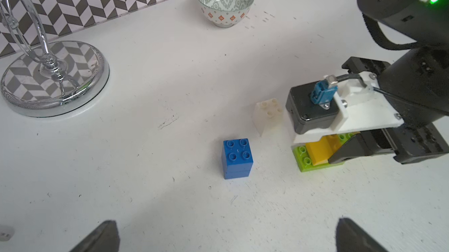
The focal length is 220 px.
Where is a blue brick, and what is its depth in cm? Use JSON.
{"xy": [237, 159], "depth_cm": 26.0}
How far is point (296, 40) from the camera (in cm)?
46.4
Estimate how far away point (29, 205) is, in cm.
24.7
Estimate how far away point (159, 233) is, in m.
0.238
